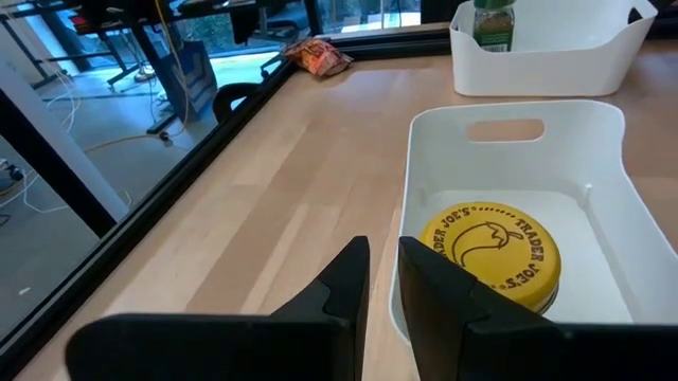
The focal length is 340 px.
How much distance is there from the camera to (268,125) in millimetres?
477

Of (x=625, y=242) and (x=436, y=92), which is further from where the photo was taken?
(x=436, y=92)

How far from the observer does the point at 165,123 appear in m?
2.625

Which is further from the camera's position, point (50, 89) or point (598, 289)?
point (50, 89)

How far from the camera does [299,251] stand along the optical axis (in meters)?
0.291

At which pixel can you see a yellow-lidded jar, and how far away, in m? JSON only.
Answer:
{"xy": [491, 251], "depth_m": 0.124}

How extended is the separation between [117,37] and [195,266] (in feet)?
13.525

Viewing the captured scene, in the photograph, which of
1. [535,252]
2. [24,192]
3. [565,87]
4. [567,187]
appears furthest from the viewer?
[24,192]

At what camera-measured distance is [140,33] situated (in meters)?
2.262

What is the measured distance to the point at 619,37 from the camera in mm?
340

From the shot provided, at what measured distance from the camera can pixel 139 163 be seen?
2253 millimetres

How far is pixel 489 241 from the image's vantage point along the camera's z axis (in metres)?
0.127

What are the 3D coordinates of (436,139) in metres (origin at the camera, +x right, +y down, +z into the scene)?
(0.076, -0.044, 0.276)

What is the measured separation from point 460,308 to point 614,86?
44.4 centimetres

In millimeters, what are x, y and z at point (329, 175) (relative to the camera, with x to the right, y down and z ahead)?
(-13, -20, 366)

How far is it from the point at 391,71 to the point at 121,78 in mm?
3939

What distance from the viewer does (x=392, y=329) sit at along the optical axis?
0.224 m

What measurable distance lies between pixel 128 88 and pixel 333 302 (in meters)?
4.159
